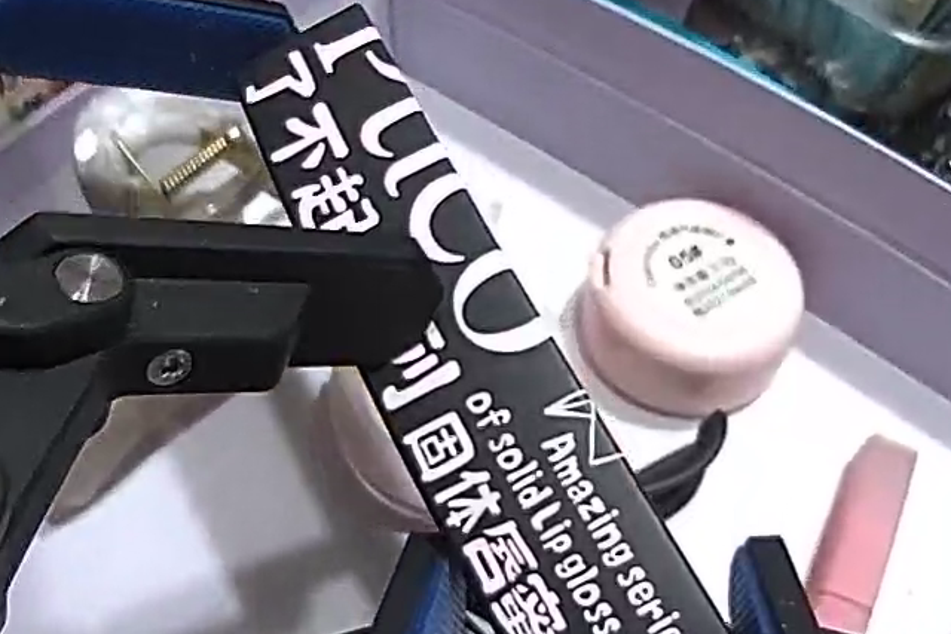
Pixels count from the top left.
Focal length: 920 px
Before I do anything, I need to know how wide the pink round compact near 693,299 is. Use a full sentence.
Edge to edge, the pink round compact near 693,299 spans 4.8 cm.

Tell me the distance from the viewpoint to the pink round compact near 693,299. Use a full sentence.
The depth of the pink round compact near 693,299 is 19.9 cm.

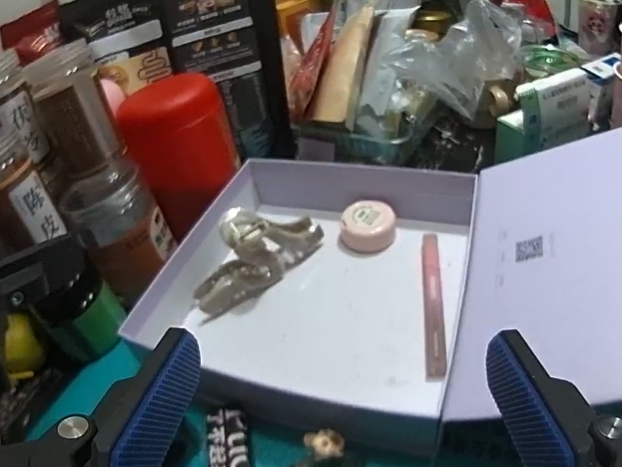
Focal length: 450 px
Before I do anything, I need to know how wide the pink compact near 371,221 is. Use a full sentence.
Edge to edge, the pink compact near 371,221 spans 4.8 cm.

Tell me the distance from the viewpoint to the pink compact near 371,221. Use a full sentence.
The depth of the pink compact near 371,221 is 39.2 cm.

